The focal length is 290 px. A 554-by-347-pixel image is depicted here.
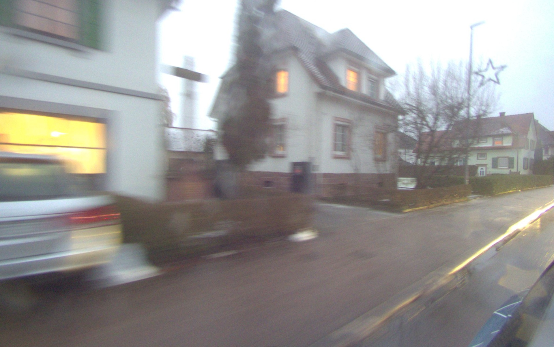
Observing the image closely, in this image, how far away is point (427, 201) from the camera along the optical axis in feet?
35.1

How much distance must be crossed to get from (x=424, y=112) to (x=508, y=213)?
18.3 feet

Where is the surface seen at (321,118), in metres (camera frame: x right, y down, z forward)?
(2.07, -2.14, 12.38)

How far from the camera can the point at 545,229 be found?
25.0ft

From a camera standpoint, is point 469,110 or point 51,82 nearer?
point 51,82

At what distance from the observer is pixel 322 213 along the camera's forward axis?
333 inches

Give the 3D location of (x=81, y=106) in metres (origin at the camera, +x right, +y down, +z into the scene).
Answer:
(-4.60, -1.45, 6.86)

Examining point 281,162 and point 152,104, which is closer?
point 152,104

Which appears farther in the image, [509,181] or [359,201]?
[509,181]

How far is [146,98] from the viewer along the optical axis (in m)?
7.85

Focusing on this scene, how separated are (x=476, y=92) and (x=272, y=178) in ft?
31.4

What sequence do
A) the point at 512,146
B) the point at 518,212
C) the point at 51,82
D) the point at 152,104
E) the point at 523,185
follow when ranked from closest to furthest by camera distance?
the point at 51,82
the point at 152,104
the point at 518,212
the point at 523,185
the point at 512,146

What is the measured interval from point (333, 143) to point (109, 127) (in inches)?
455

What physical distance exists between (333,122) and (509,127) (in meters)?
44.3

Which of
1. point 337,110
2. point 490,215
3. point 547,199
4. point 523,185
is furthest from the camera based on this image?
point 523,185

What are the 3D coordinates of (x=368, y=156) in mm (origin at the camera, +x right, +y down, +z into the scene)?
(5008, -720, 15058)

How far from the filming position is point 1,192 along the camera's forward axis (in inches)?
97.6

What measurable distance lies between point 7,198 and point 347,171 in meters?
12.9

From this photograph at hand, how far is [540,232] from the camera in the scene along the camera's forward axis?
731cm

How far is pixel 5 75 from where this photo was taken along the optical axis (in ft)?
19.7

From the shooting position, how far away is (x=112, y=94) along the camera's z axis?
7.31 meters

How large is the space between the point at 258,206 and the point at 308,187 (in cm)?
749

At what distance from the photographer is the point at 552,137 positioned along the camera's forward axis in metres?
53.5
